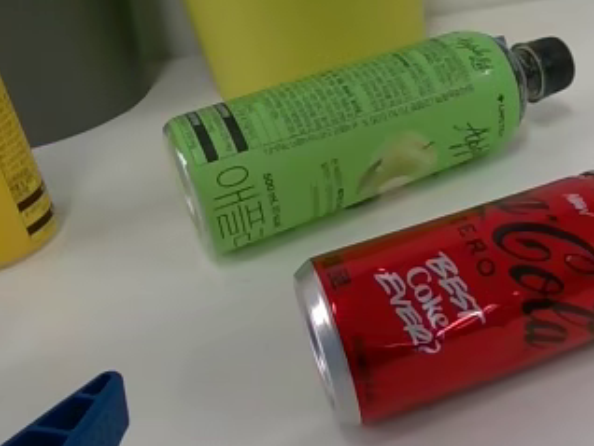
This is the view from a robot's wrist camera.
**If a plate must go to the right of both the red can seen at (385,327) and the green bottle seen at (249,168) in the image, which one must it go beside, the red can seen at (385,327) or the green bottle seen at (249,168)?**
The red can.

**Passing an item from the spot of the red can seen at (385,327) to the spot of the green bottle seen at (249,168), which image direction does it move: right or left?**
Left.

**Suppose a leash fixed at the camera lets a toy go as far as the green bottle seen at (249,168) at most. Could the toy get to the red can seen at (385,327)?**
Yes.

